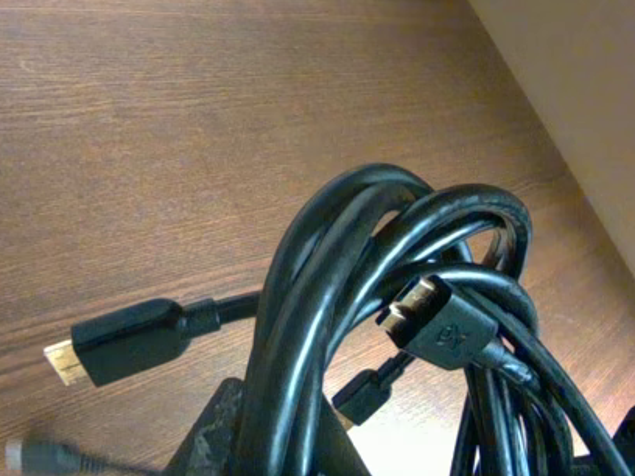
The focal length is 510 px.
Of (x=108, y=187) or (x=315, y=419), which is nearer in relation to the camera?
(x=315, y=419)

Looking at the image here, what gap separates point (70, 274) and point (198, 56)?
24.2 cm

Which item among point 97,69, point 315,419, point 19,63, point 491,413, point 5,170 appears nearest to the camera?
point 315,419

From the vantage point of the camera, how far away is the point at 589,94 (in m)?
0.751

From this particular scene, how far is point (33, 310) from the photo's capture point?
0.300 m

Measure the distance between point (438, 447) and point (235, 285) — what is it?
223 millimetres

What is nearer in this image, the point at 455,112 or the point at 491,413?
the point at 491,413

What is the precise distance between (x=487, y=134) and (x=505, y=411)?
0.615 meters

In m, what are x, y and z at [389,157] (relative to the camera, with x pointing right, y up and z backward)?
(0.077, 0.087, -0.556)

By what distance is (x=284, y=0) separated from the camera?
1.852ft

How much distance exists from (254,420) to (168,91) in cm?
40.2

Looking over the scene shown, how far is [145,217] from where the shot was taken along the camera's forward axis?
1.203 ft

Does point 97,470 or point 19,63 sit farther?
point 19,63

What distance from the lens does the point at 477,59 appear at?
30.19 inches

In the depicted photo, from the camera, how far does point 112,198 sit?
358mm

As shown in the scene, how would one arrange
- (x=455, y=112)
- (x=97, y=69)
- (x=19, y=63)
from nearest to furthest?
(x=19, y=63), (x=97, y=69), (x=455, y=112)

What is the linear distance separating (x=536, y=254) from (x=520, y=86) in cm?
31.6

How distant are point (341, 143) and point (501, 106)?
0.346 m

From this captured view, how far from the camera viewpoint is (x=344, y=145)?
522mm

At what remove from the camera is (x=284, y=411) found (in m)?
0.073

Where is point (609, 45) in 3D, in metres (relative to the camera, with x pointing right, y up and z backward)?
(0.401, 0.265, -0.718)

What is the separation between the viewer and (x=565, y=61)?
762mm

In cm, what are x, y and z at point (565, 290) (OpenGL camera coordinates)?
(30.5, -6.4, -64.8)
